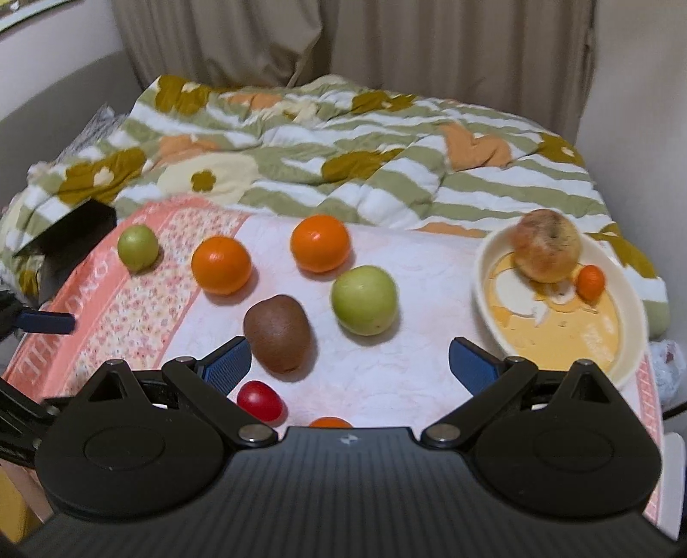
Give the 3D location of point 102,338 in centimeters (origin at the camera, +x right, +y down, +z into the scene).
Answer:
(-25.5, 7.7, 25.6)

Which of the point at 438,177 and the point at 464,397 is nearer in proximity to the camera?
the point at 464,397

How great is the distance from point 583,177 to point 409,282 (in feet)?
2.621

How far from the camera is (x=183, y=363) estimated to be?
90 mm

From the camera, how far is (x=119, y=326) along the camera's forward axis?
266 millimetres

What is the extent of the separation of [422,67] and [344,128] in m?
0.569

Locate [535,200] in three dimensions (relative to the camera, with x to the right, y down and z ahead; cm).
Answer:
(45.1, -15.3, 66.9)

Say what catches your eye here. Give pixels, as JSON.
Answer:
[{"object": "bowl", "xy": [485, 274]}]

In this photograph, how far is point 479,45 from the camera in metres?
0.987

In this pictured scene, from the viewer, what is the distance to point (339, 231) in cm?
29.5

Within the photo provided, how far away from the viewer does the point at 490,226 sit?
22.44 inches

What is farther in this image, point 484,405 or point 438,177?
point 438,177

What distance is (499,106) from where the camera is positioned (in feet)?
3.848

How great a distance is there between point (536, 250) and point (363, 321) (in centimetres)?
16.7

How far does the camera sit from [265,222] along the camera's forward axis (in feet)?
1.191

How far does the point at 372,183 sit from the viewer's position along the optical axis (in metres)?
0.630

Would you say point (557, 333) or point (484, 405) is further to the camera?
point (557, 333)

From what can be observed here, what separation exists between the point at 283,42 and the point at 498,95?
92.2 centimetres
